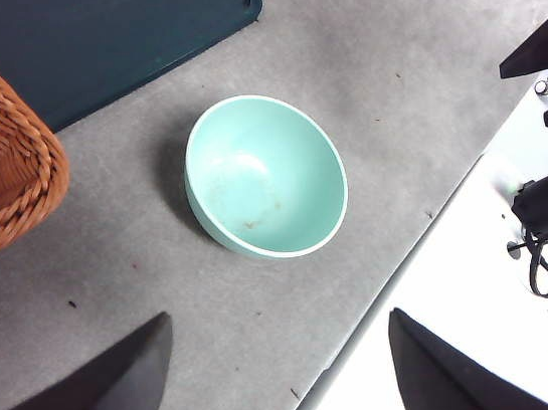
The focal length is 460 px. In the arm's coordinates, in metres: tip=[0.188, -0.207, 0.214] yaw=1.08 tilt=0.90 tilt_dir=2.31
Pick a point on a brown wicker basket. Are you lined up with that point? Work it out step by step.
Brown wicker basket: pixel (9, 162)
Spot straight below the gripper: (163, 393)
Gap right in the image ~ -0.105 m
Gap up in the image ~ 0.110 m
Image right, in the arm's axes = (cos(yaw), sin(yaw)) = (cos(1.08), sin(1.08)) = (0.471, 0.882)
Image up, in the arm's axes = (-sin(yaw), cos(yaw)) = (-0.882, 0.471)
Move = gap right * image right + gap up * image up = -0.105 * (0.471, 0.882) + 0.110 * (-0.882, 0.471) = (-0.146, -0.041) m
New position = tip + move = (0.188, -0.207) + (-0.146, -0.041) = (0.042, -0.248) m
Length of the move = sqrt((-0.146)**2 + (-0.041)**2) = 0.152 m
Lined up (within 0.02 m)? 0.152 >= 0.02, so no
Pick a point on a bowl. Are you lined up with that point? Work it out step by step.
Bowl: pixel (266, 188)
Spot straight below the gripper: (163, 393)
Gap right in the image ~ 0.063 m
Gap up in the image ~ 0.156 m
Image right, in the arm's axes = (cos(yaw), sin(yaw)) = (cos(1.08), sin(1.08)) = (0.471, 0.882)
Image up, in the arm's axes = (-sin(yaw), cos(yaw)) = (-0.882, 0.471)
Move = gap right * image right + gap up * image up = 0.063 * (0.471, 0.882) + 0.156 * (-0.882, 0.471) = (-0.108, 0.129) m
New position = tip + move = (0.188, -0.207) + (-0.108, 0.129) = (0.080, -0.078) m
Length of the move = sqrt((-0.108)**2 + 0.129**2) = 0.168 m
Lined up (within 0.02 m)? 0.168 >= 0.02, so no
